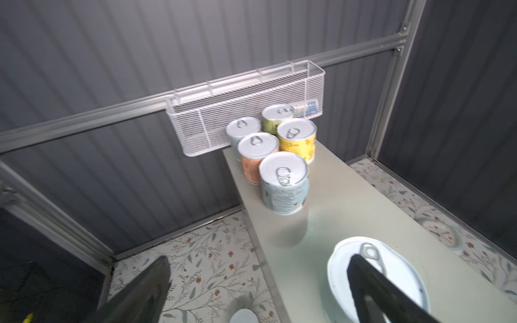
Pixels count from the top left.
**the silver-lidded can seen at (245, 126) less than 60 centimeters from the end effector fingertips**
Yep

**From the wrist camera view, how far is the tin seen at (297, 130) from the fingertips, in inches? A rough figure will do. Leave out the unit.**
11

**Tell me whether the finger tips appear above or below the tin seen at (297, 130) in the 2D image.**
Below

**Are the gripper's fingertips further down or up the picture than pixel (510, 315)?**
Up

